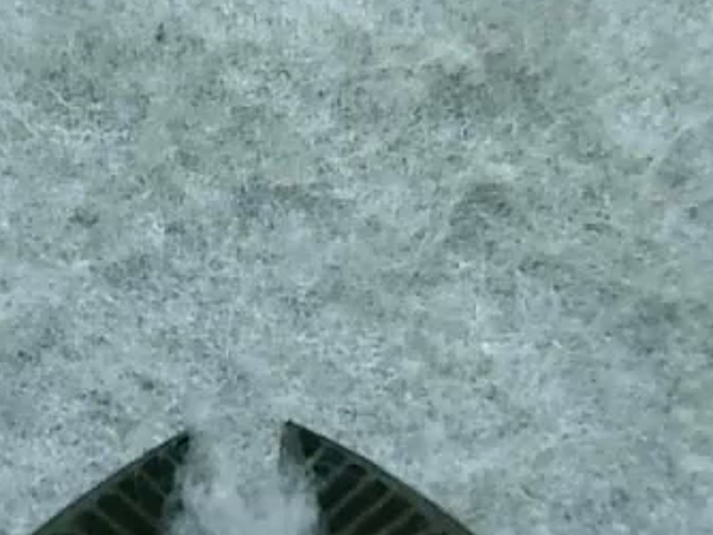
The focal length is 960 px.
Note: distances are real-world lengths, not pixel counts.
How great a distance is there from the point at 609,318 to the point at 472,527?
0.035 m

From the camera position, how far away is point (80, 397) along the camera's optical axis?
0.133m

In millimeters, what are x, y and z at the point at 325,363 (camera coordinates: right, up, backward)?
(-4, -13, -135)

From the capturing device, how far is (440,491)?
13.4cm

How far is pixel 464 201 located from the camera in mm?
138

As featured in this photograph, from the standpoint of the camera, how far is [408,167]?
13.8 cm

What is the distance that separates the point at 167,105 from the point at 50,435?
0.164 feet

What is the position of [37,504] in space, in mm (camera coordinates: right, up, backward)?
(-45, -33, -131)

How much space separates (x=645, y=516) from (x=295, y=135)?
0.235ft

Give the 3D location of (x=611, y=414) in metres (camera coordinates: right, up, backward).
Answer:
(0.035, -0.020, -0.136)

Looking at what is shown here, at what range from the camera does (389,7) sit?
0.141 metres

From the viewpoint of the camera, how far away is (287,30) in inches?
5.51

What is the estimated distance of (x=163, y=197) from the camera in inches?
5.37

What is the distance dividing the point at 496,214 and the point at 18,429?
0.243 feet

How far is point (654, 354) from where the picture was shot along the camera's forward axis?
13.7 cm

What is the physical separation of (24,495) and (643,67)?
106mm

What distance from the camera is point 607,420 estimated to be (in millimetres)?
136
